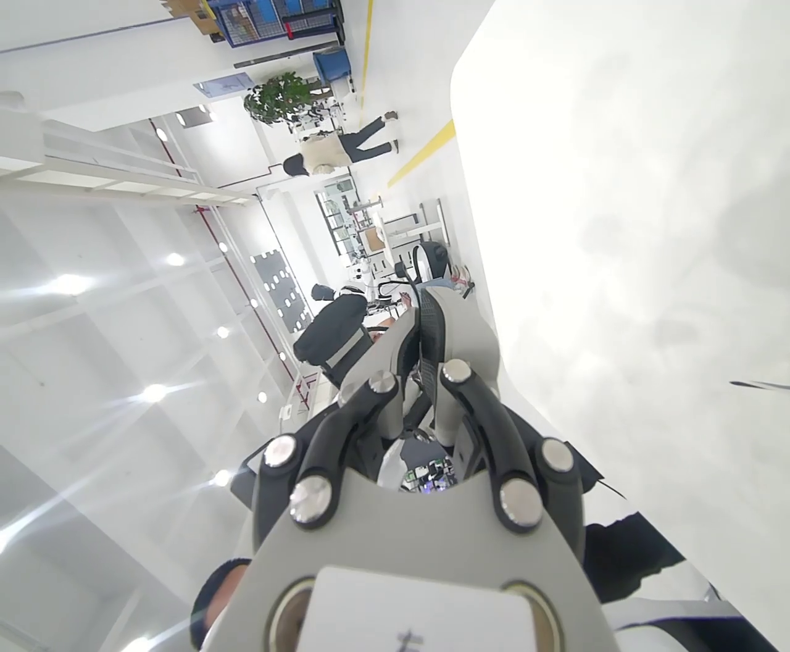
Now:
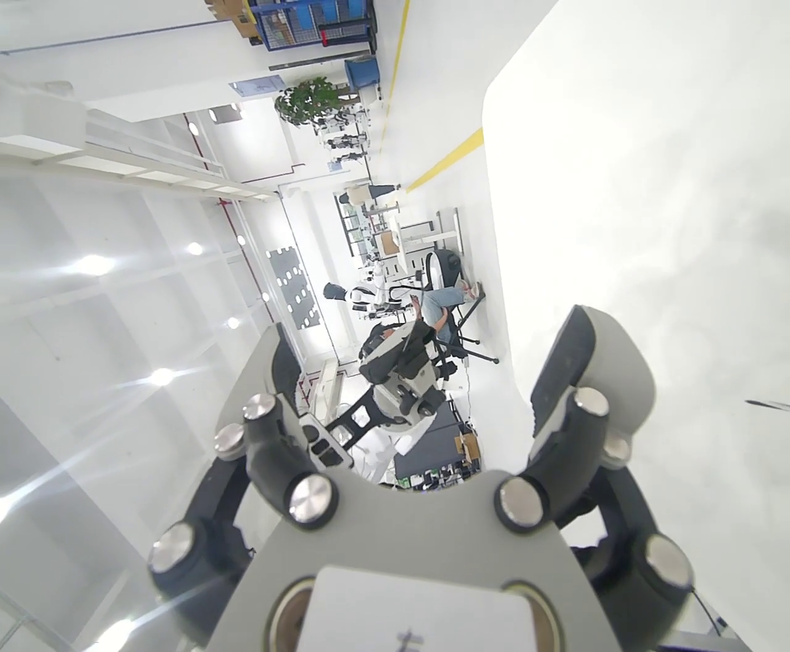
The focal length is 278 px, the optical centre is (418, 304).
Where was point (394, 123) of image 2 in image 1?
[370, 116]
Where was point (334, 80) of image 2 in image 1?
[304, 74]
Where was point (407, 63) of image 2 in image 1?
[377, 52]
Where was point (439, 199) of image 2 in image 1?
[420, 191]
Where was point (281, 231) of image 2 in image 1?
[264, 234]
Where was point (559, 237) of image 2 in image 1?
[537, 224]
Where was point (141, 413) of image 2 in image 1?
[135, 432]
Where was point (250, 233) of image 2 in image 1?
[232, 238]
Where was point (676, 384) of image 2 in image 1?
[661, 368]
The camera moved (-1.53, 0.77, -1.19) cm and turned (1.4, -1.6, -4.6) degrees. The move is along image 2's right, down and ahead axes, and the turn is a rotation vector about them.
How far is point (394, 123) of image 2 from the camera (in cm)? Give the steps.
Same point in image 1: (370, 116)
Lens distortion: small
Corrected for the turn = (370, 116) rotated by (-1.4, 1.6, 4.6) degrees = (393, 124)
Shift in x = 393 − 394 = -1 px, too small to triangulate
Estimated depth ≈ 422.9 cm
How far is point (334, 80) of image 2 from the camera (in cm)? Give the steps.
Same point in image 1: (304, 74)
Lens distortion: small
Corrected for the turn = (304, 74) rotated by (-1.4, 1.6, 4.6) degrees = (333, 80)
Shift in x = 333 − 334 = -1 px, too small to triangulate
Estimated depth ≈ 454.4 cm
